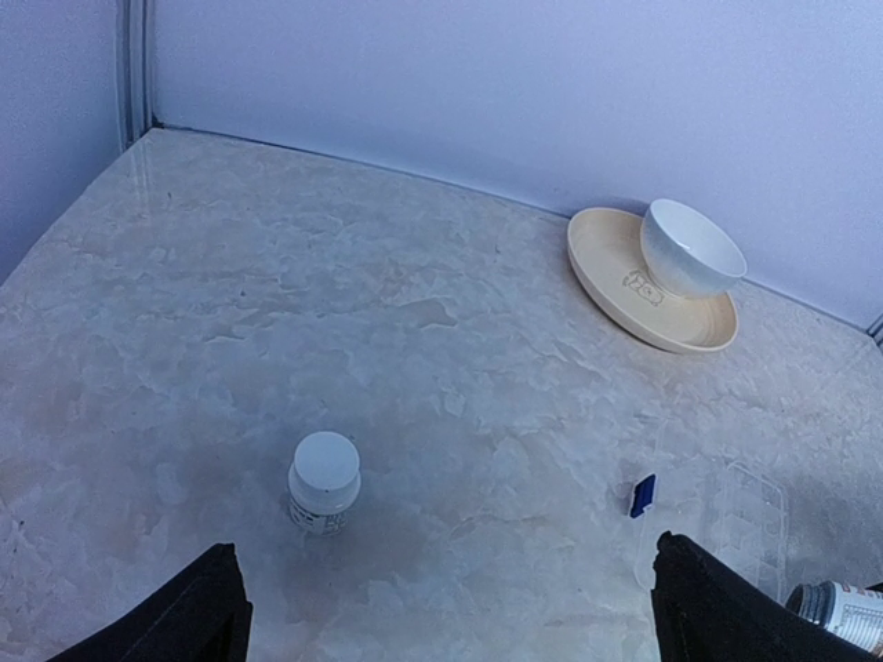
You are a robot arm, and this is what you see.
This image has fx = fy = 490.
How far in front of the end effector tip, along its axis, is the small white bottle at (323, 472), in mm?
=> 87 mm
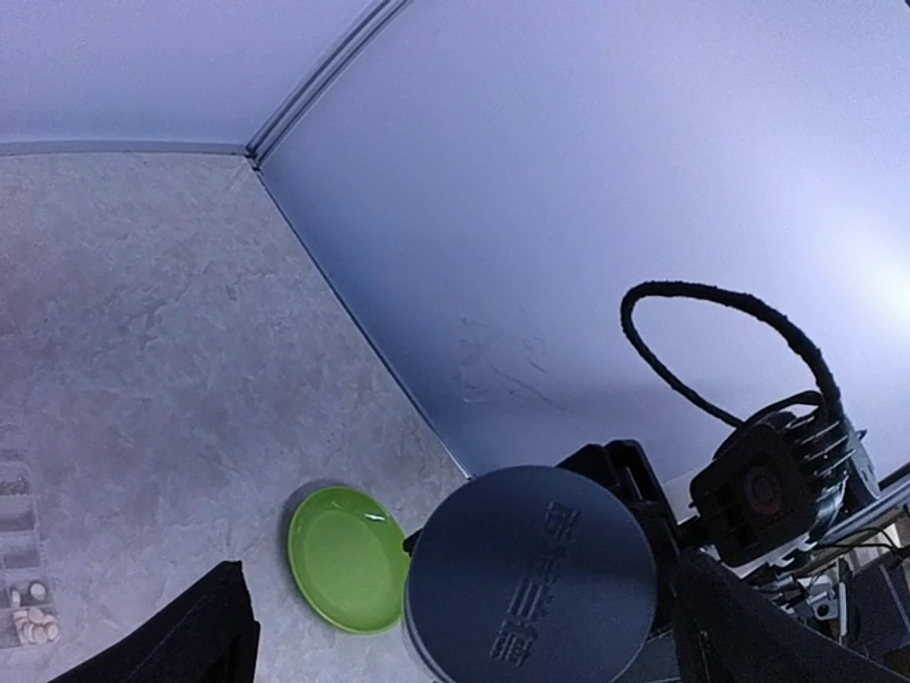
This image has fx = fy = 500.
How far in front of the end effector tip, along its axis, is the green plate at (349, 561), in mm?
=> 249 mm
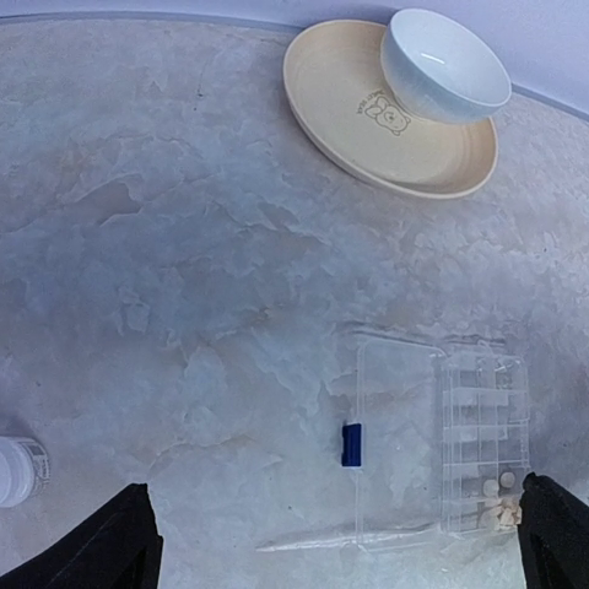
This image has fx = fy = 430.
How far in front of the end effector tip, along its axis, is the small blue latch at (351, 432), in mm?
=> 123 mm
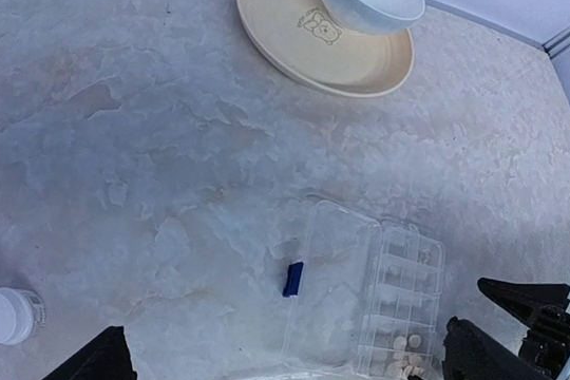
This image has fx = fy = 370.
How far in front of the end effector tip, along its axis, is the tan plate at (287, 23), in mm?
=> 317 mm
